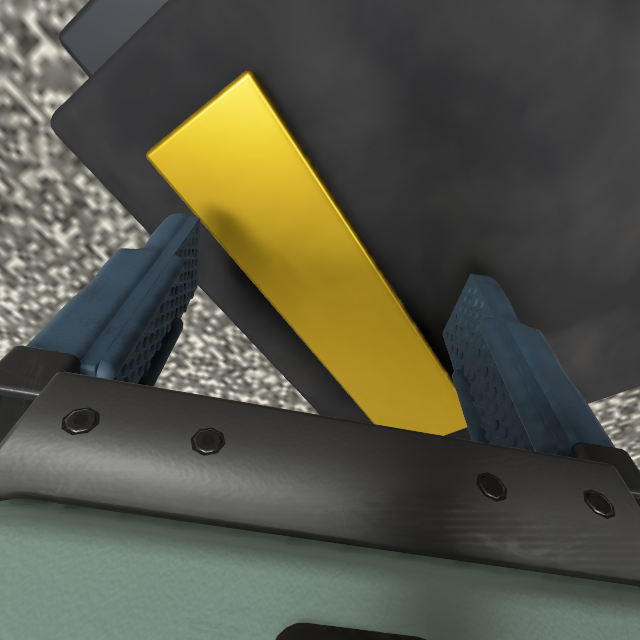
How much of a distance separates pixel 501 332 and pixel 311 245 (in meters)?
0.082

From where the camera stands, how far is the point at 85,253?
0.290 m

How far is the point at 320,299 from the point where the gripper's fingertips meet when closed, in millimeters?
33

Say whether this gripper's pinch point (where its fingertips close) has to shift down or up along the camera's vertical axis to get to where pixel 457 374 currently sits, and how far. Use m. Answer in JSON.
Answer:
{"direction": "down", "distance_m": 0.033}

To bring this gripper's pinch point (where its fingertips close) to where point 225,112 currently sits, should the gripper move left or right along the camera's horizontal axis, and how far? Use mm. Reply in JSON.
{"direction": "left", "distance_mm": 36}

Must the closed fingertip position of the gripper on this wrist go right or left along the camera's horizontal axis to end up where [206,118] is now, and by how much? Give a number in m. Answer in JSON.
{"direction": "left", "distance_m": 0.043}

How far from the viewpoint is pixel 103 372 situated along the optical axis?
3.21 inches

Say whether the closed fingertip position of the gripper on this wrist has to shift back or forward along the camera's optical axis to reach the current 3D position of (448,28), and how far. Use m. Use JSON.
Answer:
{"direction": "back", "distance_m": 0.018}

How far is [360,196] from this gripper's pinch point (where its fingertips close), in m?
0.040

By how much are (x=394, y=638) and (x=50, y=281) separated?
33.6cm

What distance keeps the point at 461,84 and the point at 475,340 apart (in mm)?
88

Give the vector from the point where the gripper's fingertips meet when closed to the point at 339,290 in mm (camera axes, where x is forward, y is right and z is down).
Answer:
(29, 5, 2)

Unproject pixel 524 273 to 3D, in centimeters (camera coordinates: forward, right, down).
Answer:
(18.5, 9.0, -2.1)

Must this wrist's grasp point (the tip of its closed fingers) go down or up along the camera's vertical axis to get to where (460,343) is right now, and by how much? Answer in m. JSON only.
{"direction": "down", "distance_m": 0.023}

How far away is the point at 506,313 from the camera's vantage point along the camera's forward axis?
0.129 meters

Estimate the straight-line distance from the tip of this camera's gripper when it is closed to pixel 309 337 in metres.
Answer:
0.051

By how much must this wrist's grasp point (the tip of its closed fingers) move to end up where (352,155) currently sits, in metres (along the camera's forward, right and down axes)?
(0.006, 0.008, -0.048)

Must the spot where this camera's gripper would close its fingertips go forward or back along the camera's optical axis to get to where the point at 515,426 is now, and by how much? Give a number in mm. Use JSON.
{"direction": "back", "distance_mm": 48}

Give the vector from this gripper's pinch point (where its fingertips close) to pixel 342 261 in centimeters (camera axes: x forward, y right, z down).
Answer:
(2.1, 0.5, -1.0)

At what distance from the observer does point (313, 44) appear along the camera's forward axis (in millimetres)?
139
